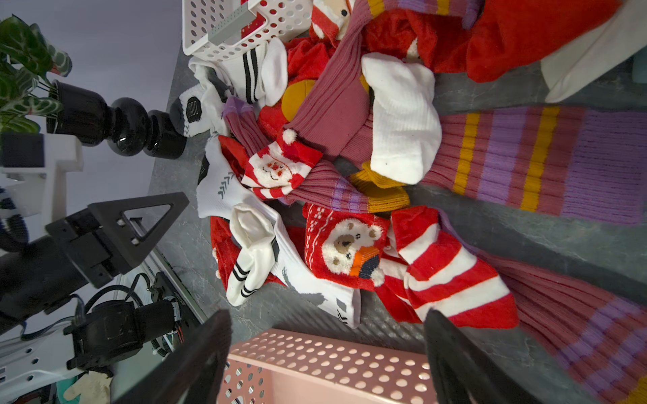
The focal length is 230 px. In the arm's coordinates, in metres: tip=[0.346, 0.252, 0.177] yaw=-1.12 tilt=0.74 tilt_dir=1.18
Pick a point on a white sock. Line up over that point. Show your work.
White sock: pixel (407, 133)
Where the gripper would land: (405, 260)
Error right in the image ≈ 0.009 m
Error up in the image ≈ 0.112 m
Image right, in the arm's axes = (cos(yaw), sin(yaw)) = (cos(-1.12), sin(-1.12)) = (0.436, -0.900)
Image up, in the arm's axes = (-sin(yaw), cos(yaw)) = (0.900, 0.436)
Move = error right · image right + error up · image up = 0.009 · (0.436, -0.900) + 0.112 · (0.900, 0.436) = (0.105, 0.041) m
Goal = tip + move = (0.346, 0.252) + (0.105, 0.041) = (0.451, 0.293) m
Length of the move = √(0.105² + 0.041²) = 0.113 m
Lined up before moving (within 0.02 m)? 0.113 ≥ 0.02, so no
